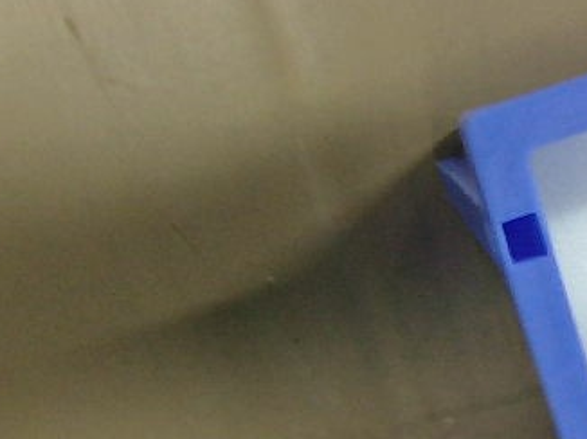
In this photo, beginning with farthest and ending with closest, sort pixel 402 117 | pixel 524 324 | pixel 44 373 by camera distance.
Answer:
pixel 44 373
pixel 402 117
pixel 524 324

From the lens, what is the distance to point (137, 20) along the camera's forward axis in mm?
316

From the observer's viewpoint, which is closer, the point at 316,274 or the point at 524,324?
the point at 524,324

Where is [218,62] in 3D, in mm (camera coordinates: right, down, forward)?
(-27, -58, 316)

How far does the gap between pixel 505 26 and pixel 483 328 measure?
0.380ft

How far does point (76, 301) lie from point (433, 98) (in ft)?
0.52

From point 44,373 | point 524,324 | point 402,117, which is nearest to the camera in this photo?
point 524,324

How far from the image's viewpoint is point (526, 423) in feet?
1.08

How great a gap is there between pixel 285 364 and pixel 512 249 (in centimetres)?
17.0

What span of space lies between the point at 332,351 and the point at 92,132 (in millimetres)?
124

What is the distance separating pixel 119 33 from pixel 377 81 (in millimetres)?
95

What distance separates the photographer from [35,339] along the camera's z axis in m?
0.34

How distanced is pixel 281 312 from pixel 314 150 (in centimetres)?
6.5

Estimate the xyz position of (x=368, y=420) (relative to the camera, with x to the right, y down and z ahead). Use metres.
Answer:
(0.030, 0.082, 0.334)

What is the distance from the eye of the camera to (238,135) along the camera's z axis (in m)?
0.32

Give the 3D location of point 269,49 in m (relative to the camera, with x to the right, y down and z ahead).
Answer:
(-0.008, -0.062, 0.314)

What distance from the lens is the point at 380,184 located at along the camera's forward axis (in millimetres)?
319

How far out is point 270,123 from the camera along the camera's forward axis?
1.044 feet

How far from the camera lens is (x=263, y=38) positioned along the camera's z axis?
0.31 metres

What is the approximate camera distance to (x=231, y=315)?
331 mm

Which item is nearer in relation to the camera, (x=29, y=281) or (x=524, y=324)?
(x=524, y=324)

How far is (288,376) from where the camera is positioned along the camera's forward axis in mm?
334
